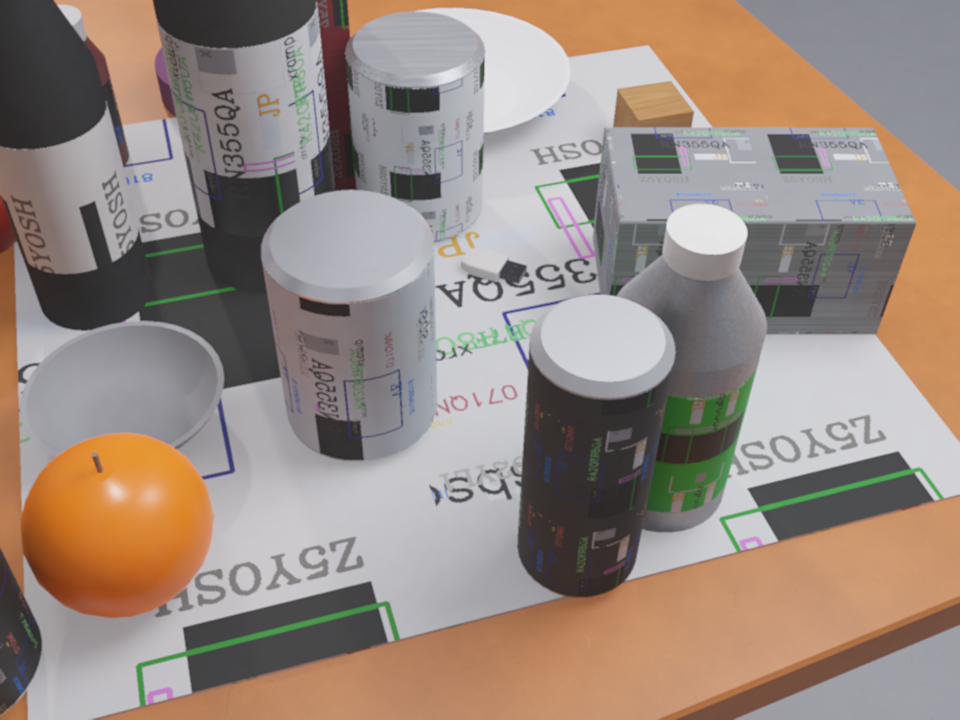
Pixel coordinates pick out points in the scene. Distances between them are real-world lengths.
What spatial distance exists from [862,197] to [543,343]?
24.2 cm

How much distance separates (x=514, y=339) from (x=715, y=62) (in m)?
0.320

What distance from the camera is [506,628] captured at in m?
0.482

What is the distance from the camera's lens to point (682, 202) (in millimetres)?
562

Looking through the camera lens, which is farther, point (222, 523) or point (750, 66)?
point (750, 66)

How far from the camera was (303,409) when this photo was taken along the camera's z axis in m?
0.523

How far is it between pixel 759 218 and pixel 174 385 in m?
0.300

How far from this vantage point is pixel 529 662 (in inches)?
18.53

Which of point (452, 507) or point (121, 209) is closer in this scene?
point (452, 507)

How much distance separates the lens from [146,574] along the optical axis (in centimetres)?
44.4

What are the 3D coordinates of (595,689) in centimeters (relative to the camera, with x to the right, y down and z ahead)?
(4.7, 13.4, 46.3)

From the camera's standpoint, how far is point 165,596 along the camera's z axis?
1.506ft

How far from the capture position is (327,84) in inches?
24.86

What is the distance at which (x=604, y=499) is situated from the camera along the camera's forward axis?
1.436 feet

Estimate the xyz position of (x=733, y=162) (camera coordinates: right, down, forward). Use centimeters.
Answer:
(13.0, -10.2, 58.6)

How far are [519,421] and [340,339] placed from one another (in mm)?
120

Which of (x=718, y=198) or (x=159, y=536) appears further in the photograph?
(x=718, y=198)
